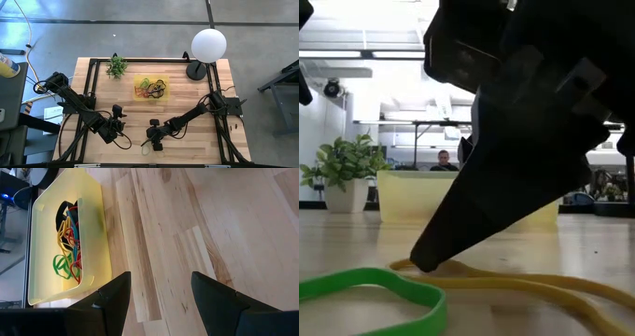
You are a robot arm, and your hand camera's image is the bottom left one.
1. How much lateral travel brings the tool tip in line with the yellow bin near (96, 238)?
It's 10.8 cm left.
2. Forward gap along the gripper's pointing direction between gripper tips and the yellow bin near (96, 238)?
16.3 cm more.
